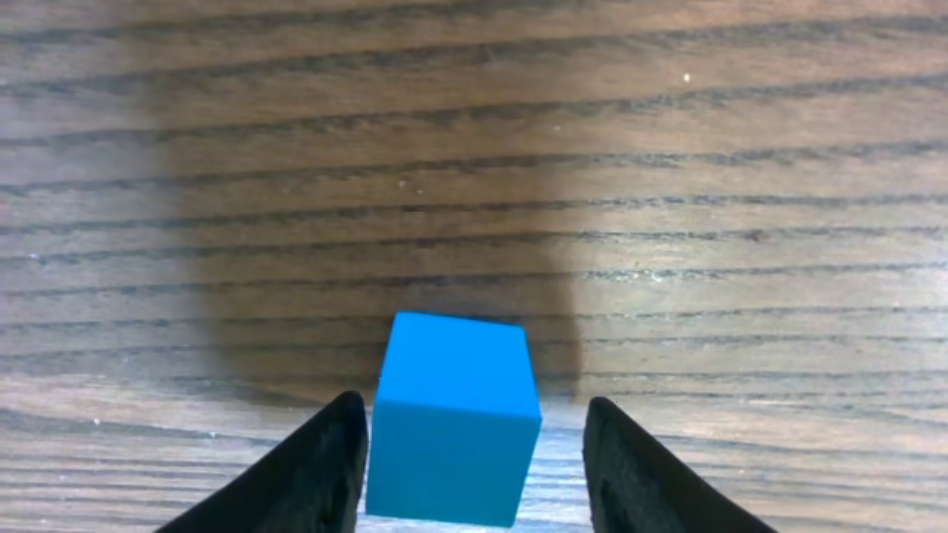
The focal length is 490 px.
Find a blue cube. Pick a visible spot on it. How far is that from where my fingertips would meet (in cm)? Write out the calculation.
Where the fingertips would meet: pixel (473, 420), depth ≈ 9.9 cm
Blue cube: pixel (455, 415), depth ≈ 7.6 cm
Ahead = object depth - fingertip depth = 7.6 - 9.9 = -2.3 cm
Right of the fingertips ≈ -0.3 cm
Down from the fingertips ≈ -0.8 cm
Distance = √(ahead² + right² + down²) = √((-2.3)² + (-0.3)² + (-0.8)²) = 2.5 cm
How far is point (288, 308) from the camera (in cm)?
9.6
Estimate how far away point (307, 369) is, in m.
0.102
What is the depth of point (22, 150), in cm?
8.3
